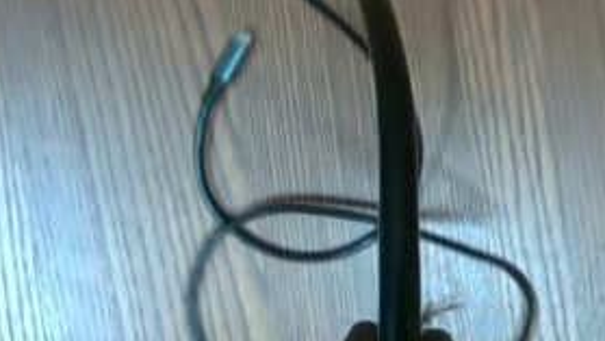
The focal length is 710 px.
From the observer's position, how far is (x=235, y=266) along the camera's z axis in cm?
39.3

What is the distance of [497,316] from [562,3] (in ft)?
0.565

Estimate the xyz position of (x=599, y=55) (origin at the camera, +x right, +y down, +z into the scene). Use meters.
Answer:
(0.158, -0.061, 0.355)

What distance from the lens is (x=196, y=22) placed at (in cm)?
37.8

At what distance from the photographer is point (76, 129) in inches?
15.47

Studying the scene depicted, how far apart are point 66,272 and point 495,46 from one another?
0.259 meters

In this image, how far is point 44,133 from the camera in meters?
0.395

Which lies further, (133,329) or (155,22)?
(133,329)

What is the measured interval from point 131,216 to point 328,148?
0.365 feet

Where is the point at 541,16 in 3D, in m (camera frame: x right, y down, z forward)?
(0.126, -0.081, 0.356)

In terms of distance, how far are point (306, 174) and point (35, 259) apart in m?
0.152

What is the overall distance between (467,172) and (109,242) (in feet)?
0.639

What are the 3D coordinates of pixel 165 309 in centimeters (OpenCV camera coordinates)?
(-7.1, 7.4, 40.1)

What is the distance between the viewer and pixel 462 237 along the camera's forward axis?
0.376 meters

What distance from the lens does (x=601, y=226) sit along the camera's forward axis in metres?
0.367

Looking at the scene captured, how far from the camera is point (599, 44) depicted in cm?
35.4

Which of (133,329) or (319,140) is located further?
(133,329)

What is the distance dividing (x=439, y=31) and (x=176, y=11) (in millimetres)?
138

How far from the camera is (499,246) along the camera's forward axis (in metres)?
0.375

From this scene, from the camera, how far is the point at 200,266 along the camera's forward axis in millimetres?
395
